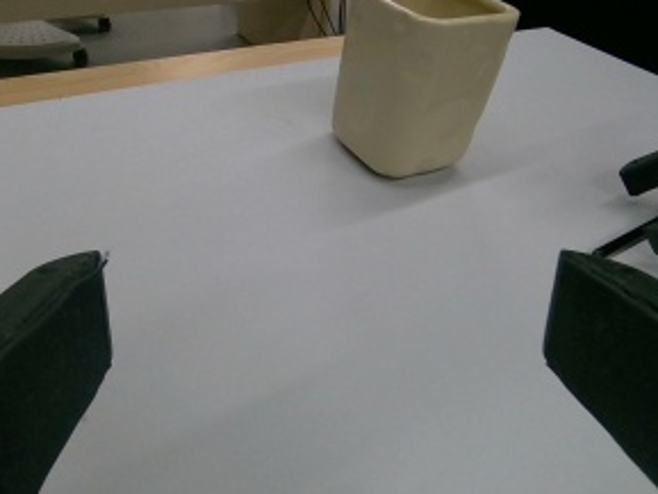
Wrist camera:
estimated depth of the spot at (92, 39) (cm): 183.1
estimated depth of the spot at (381, 344) (cm): 23.9
estimated depth of the spot at (99, 128) (cm): 33.8
estimated depth of the spot at (588, 146) (cm): 42.8
estimated depth of the spot at (410, 183) (cm): 34.6
estimated depth of the spot at (219, 35) (cm): 204.0
